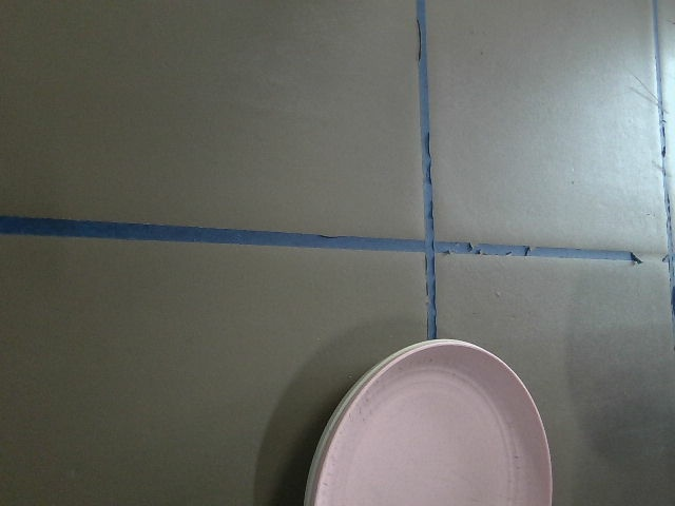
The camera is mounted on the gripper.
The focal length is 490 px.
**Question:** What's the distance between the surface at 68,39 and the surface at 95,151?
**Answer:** 0.067 meters

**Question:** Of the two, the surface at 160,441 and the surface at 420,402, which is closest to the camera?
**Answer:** The surface at 160,441

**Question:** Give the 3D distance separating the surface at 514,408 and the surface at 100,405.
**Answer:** 0.316 meters

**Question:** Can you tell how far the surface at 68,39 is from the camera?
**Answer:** 0.289 meters

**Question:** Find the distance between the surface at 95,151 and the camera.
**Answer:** 0.292 meters

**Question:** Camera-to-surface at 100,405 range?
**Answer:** 0.283 meters

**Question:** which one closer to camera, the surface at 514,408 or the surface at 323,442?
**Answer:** The surface at 323,442

